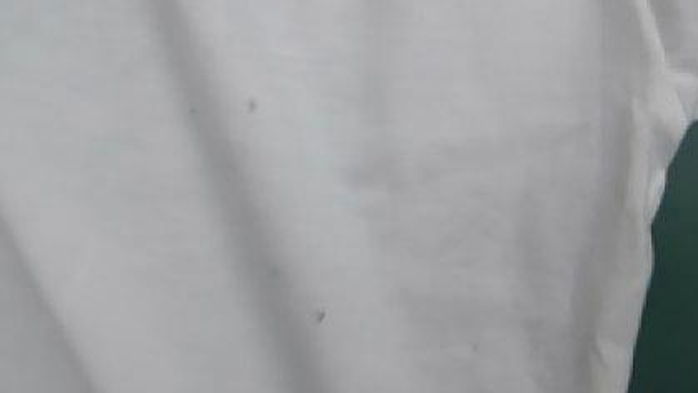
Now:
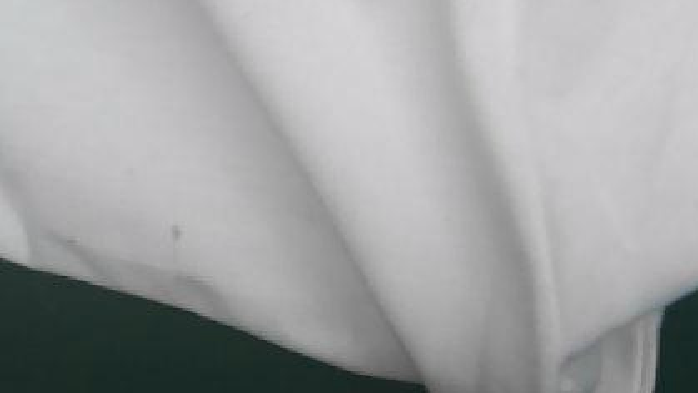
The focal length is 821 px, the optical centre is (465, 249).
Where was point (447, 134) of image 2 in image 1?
out of view
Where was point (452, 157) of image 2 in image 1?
out of view
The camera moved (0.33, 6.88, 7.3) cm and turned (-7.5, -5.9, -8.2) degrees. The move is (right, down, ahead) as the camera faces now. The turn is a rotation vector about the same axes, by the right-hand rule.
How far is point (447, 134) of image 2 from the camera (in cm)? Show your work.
Same point in image 1: out of view, so can't triangulate
Depth ≈ 15.7 cm
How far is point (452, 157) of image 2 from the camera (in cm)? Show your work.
Same point in image 1: out of view, so can't triangulate
Depth ≈ 15.8 cm
